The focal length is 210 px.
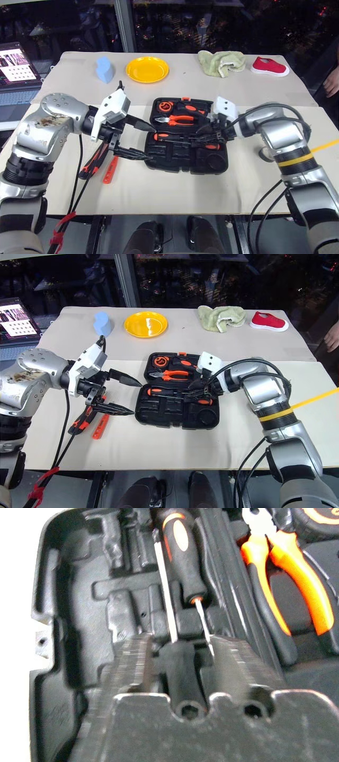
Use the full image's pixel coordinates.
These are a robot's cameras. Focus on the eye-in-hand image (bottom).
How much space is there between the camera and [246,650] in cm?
7.1

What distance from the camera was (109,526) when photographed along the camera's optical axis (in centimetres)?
17.4

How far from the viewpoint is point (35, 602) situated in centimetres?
15.0

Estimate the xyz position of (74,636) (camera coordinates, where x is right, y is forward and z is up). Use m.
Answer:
(-0.070, 0.158, -0.003)

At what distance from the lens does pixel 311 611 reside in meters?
0.153

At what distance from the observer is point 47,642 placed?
0.144m

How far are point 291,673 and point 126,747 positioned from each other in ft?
0.432

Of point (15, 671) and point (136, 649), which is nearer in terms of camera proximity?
point (136, 649)

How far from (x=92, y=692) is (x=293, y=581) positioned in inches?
6.63

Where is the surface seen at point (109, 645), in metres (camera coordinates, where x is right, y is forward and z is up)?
(-0.043, 0.157, -0.009)

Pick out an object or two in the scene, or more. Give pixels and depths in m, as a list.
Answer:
- screwdriver (180, 661): 0.104 m

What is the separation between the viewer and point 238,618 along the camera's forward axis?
0.145 metres

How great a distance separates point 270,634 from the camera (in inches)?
5.68

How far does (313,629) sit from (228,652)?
0.387 ft

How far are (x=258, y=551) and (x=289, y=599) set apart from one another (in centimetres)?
4.4

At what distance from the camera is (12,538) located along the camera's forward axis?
0.206 m

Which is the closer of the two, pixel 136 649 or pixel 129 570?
pixel 136 649
